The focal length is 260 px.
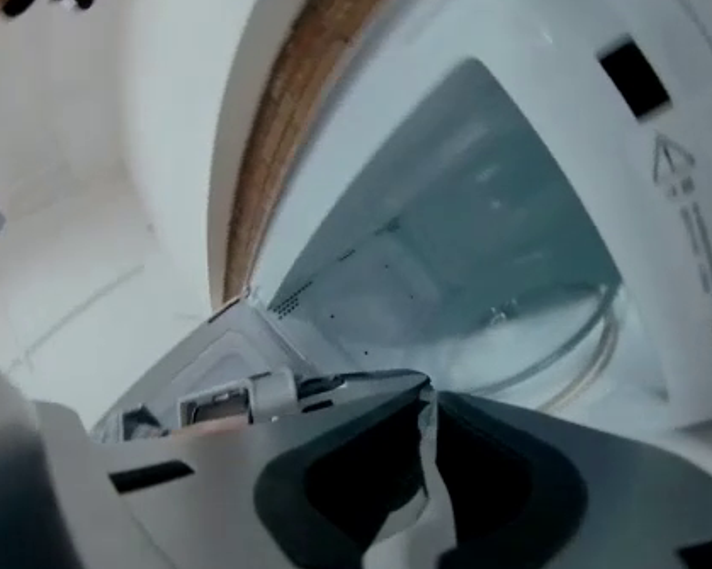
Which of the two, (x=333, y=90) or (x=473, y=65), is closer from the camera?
(x=473, y=65)

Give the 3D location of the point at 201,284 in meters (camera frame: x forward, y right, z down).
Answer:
(1.541, -0.951, 0.010)

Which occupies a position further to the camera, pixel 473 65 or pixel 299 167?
pixel 299 167

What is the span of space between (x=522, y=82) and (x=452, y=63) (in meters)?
0.023

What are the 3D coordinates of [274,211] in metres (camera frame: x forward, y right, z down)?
(0.164, -0.053, -0.046)

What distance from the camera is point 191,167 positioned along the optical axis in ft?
2.469

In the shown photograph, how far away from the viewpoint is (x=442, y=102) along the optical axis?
0.252 ft

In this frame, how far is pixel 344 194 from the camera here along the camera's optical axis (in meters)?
0.122

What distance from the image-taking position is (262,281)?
241 millimetres

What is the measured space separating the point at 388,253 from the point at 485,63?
353 millimetres

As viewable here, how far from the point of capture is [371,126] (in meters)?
0.089

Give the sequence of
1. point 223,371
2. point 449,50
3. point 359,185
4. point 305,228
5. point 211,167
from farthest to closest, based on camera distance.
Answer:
point 211,167 > point 223,371 > point 305,228 > point 359,185 > point 449,50

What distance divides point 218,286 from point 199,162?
100.0 cm

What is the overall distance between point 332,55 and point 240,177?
55.5 cm

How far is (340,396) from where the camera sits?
7.24 inches

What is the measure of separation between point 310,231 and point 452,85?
0.107 metres

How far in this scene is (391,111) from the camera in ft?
0.263

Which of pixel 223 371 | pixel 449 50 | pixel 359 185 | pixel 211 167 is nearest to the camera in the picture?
pixel 449 50

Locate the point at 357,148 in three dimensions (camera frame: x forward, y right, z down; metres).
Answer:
(0.099, -0.001, -0.056)

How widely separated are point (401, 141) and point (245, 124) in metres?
0.703

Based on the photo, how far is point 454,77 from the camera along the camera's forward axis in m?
0.063

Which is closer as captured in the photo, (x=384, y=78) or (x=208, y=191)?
(x=384, y=78)

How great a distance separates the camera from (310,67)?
454 mm
